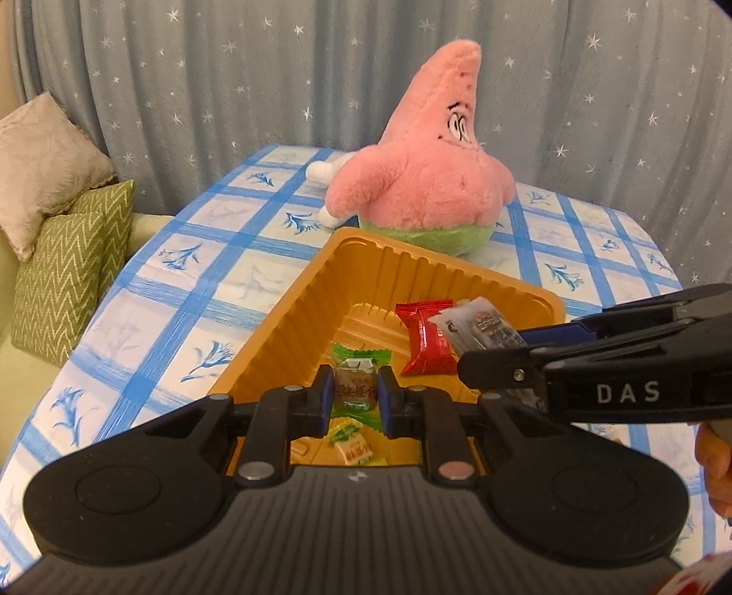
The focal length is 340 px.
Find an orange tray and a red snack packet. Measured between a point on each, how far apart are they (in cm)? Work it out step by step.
Orange tray: at (344, 298), depth ≈ 31.1 cm
Red snack packet: at (430, 354), depth ≈ 26.4 cm
Gap in the image plane ≈ 8.3 cm
Depth gap = 31.1 - 26.4 = 4.7 cm
Distance = √(gap in the image plane² + depth gap²) = √(8.3² + 4.7²) = 9.5 cm
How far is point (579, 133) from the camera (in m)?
0.535
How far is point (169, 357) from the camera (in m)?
0.278
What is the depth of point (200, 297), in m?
0.332
